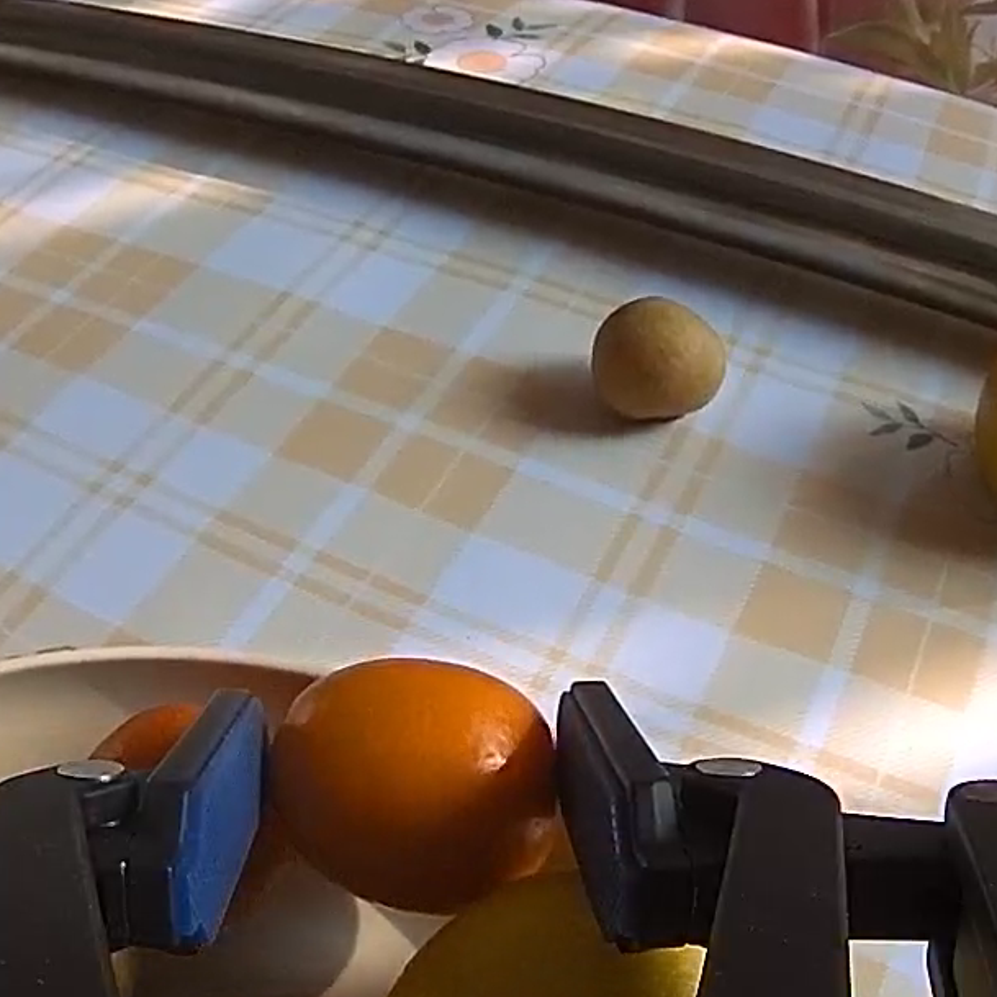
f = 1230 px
Question: Listing the metal pole at pixel <305, 102> and the kiwi at pixel <660, 356> by position from left to right, someone accidentally reversed the order. Which ended up first, the metal pole at pixel <305, 102> or the kiwi at pixel <660, 356>?
Answer: The kiwi

Question: To touch the metal pole at pixel <305, 102> and then the kiwi at pixel <660, 356>, should the gripper travel to the right or left?
Answer: Right

